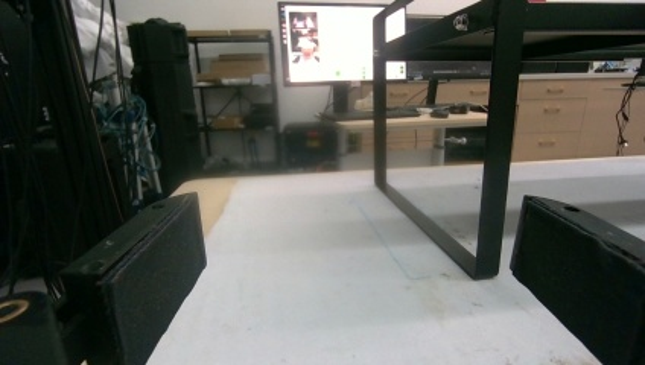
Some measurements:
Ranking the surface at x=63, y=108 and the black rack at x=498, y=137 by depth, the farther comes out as the surface at x=63, y=108.
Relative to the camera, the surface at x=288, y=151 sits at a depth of 2.54 m.
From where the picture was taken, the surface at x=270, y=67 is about 2.83 m away.
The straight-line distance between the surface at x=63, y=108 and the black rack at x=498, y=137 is 0.98 m.
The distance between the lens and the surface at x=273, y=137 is 3.09 m.
